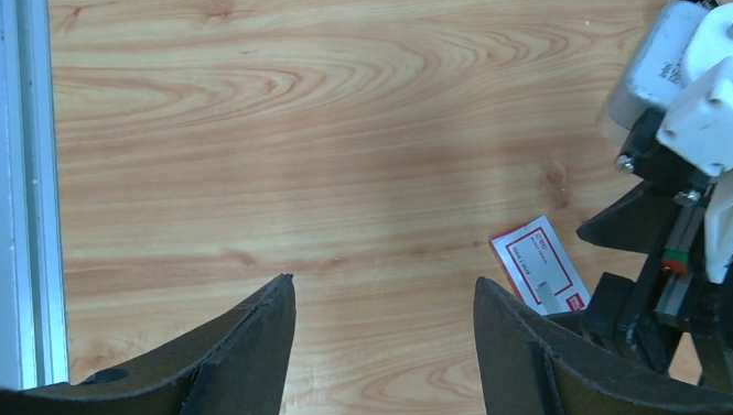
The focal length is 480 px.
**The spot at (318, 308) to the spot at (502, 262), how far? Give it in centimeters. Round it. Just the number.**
12

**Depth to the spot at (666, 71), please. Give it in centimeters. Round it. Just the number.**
12

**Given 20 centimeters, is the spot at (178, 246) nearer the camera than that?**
no

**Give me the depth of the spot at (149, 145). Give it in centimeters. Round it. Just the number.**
31

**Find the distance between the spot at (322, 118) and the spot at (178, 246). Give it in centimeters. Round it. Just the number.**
12

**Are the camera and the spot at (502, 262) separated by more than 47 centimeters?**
no

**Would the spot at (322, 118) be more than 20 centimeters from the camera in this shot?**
yes

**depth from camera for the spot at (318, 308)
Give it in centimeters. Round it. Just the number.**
30

